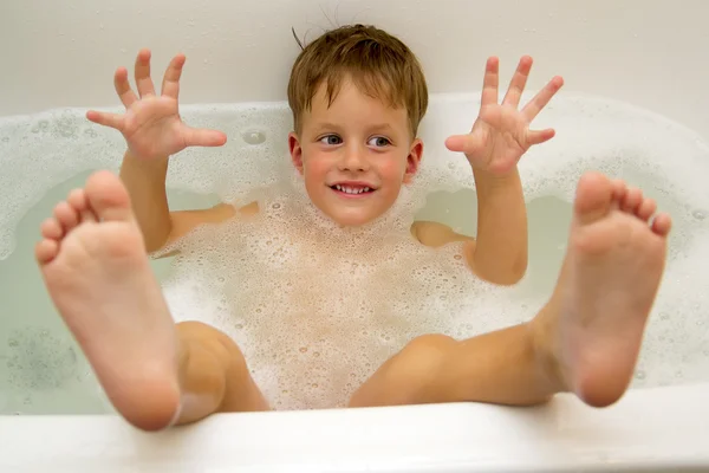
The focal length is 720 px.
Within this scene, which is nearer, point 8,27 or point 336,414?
point 336,414

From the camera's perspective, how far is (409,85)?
44.2 inches

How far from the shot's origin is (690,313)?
1.07 m

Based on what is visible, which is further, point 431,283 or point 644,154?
point 644,154

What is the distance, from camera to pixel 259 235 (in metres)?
1.17

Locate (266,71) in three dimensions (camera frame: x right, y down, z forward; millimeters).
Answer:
(-162, -303, 1329)

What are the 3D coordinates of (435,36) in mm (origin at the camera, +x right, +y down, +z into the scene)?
(147, -364, 1313)

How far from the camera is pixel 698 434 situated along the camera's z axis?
2.17 ft

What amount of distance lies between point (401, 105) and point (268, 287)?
0.34 m

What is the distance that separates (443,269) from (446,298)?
52 mm

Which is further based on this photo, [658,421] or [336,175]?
[336,175]

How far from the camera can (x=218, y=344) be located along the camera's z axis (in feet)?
2.68

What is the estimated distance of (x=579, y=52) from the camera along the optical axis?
136 cm

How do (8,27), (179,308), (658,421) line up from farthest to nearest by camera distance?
(8,27)
(179,308)
(658,421)

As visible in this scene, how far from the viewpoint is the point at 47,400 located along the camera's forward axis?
0.97 metres

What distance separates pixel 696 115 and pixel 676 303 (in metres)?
0.46

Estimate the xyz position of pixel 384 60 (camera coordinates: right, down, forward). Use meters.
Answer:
(0.05, -0.27, 1.11)

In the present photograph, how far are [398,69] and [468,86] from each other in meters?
0.30

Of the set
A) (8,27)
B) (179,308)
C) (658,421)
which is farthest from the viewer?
(8,27)

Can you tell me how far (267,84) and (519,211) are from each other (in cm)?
56

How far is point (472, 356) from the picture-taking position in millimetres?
802

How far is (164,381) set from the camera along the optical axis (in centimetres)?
63

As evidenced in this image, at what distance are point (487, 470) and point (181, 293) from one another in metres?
0.60
